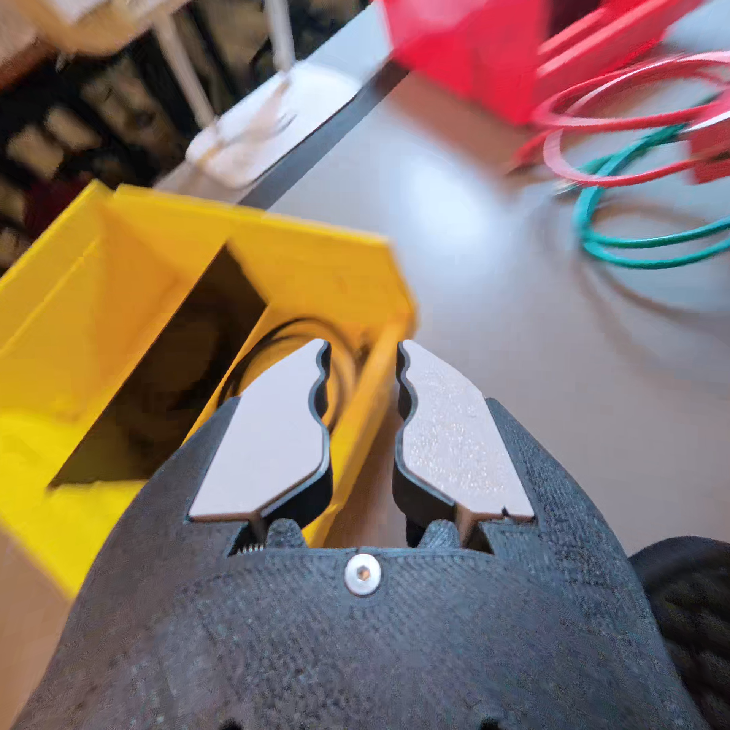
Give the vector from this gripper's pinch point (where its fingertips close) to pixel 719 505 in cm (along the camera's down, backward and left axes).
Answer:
(8.9, -2.9, -20.1)

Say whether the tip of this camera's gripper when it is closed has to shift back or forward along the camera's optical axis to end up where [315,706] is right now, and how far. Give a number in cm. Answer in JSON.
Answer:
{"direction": "back", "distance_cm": 10.7}

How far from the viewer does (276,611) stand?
4.6 cm

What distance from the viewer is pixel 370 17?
489mm

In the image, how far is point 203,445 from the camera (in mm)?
77

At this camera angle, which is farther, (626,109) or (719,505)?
(626,109)

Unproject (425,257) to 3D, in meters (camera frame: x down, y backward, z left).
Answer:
(-0.100, -0.285, -0.056)

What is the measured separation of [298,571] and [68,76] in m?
1.730

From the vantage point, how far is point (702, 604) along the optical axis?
14.7 centimetres

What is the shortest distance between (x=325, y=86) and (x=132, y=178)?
193.6 cm

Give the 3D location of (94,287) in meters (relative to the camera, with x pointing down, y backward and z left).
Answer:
(-0.071, -0.280, 0.248)

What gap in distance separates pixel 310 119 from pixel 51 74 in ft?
4.262

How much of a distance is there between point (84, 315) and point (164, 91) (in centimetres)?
186.0

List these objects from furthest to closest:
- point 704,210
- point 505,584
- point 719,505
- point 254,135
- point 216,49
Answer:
point 216,49 → point 254,135 → point 704,210 → point 719,505 → point 505,584

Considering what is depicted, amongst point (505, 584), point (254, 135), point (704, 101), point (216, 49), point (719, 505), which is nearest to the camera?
point (505, 584)

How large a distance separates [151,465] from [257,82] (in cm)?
259.7

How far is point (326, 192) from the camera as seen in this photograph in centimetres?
34.9

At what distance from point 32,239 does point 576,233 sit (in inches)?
79.21

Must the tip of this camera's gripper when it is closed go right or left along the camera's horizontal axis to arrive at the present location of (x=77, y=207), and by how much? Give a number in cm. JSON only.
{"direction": "left", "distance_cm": 23.9}

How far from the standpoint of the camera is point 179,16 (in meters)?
2.207

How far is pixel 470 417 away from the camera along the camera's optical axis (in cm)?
8.7

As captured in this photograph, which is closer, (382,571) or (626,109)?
(382,571)

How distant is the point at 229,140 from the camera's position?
1.401 ft

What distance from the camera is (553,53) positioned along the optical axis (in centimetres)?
35.1

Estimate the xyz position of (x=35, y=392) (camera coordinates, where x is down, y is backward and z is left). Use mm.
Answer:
(24, -266, 286)

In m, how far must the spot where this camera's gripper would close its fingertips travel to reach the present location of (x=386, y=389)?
0.064

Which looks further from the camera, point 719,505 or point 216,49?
point 216,49
